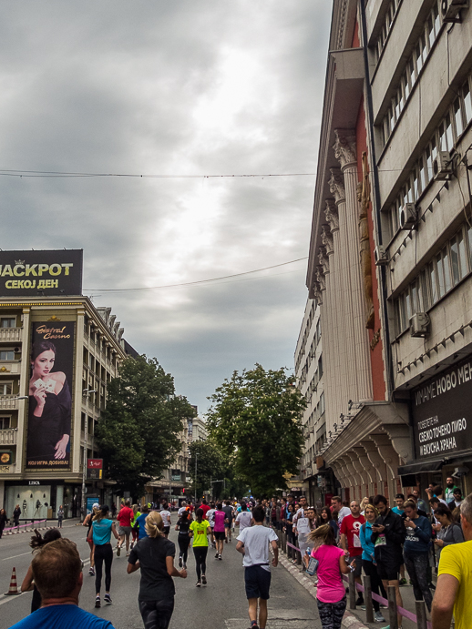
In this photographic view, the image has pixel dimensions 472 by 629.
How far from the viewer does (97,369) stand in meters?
68.7

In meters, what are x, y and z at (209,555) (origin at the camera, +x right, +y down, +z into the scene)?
(-0.93, 8.29, 24.86)

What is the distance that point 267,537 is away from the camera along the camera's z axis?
31.1ft

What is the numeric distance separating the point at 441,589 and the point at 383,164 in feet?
76.4

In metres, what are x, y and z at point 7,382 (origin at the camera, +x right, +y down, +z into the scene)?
(-18.93, 5.67, 59.12)

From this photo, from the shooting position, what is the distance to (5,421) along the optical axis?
58.3 meters

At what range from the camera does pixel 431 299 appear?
21021 millimetres

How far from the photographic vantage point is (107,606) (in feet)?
39.6

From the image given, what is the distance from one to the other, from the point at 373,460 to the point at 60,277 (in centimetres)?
4029

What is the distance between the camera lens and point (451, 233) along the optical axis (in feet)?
61.9

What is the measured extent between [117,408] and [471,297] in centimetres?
5550

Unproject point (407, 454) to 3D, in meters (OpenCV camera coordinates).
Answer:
(5.76, 4.73, 24.82)

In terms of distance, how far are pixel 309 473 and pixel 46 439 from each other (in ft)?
96.1

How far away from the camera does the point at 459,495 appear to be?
570 inches

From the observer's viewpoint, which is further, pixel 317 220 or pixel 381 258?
pixel 317 220

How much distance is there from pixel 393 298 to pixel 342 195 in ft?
41.4

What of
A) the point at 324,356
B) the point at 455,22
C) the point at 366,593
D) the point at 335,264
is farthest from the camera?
the point at 324,356

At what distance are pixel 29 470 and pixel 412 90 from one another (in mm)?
45573

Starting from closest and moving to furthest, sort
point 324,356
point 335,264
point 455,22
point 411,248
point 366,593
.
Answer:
point 366,593 < point 455,22 < point 411,248 < point 335,264 < point 324,356

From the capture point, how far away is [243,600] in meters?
13.6

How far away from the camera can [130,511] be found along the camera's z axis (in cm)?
2077

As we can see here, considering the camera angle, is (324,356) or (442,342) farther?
(324,356)
